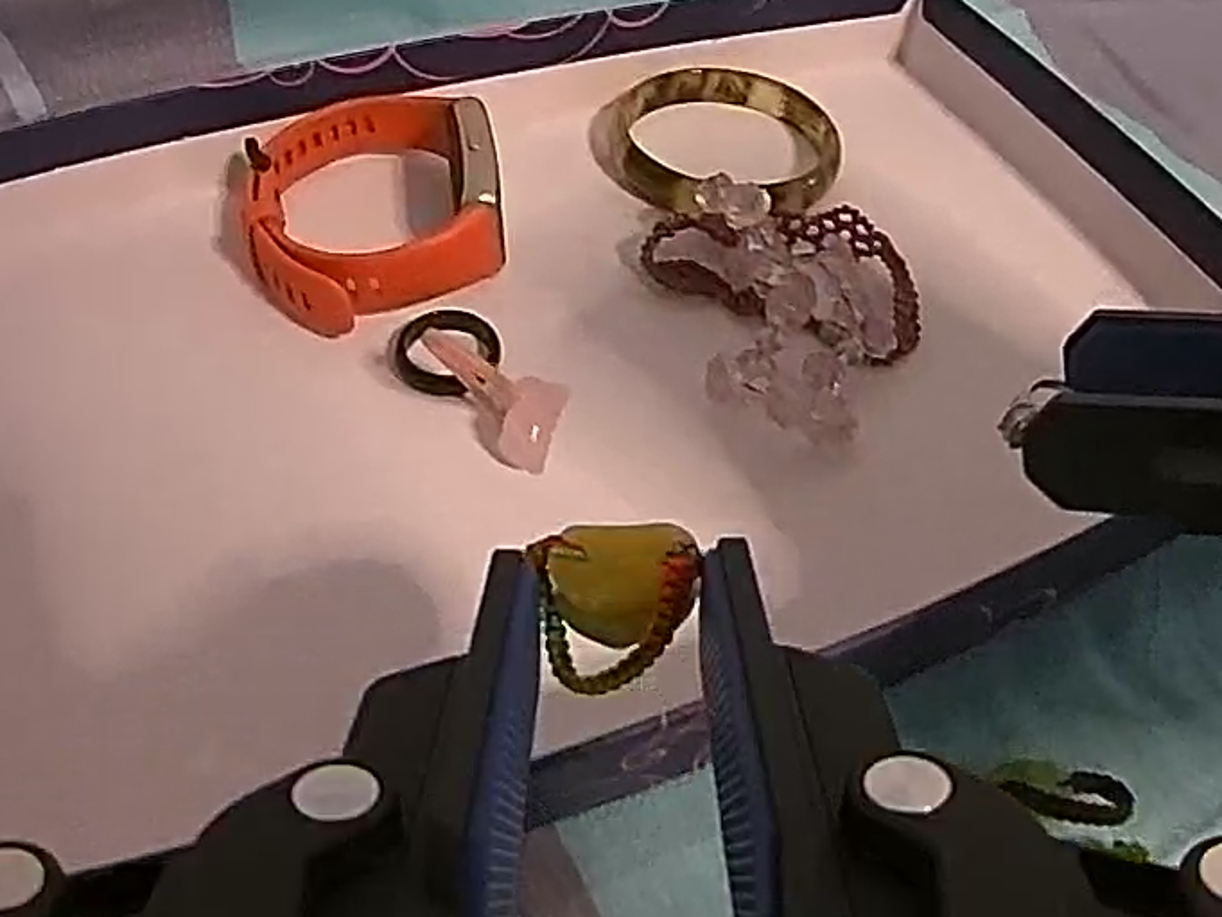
### With image rows numbered from the top starting at zero, is the row number of the yellow pendant larger than that of the orange watch?
yes

### If depth keying removed only the more distant of the orange watch and the yellow pendant, would the yellow pendant disappear from the picture?
no

### Which half of the photo could you skip when looking for the orange watch, left or right?
right

### Suppose a depth-based mist overlay is applied to the picture. Which of the orange watch or the yellow pendant would be hidden less by the mist?
the yellow pendant

### In the picture, is moving to the orange watch from the centre a move away from or towards the right edge?
away from

### Sweeping a ruler's edge bottom-to-top across the picture, which object does it meet first, the orange watch or the yellow pendant?
the yellow pendant

